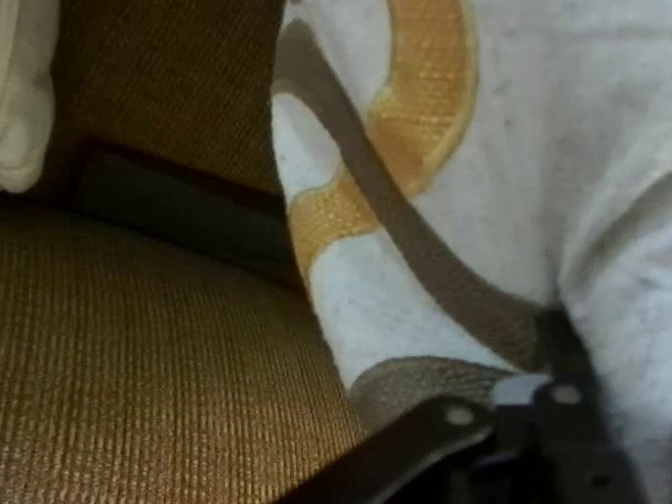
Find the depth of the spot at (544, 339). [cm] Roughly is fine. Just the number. 15
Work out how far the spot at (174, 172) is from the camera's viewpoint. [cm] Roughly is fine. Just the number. 48
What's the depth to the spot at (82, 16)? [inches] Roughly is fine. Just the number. 17
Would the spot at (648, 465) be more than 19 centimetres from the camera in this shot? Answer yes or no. No.
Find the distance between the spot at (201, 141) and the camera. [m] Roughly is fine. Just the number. 0.47
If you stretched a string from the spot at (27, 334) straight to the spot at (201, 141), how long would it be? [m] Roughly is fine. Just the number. 0.17
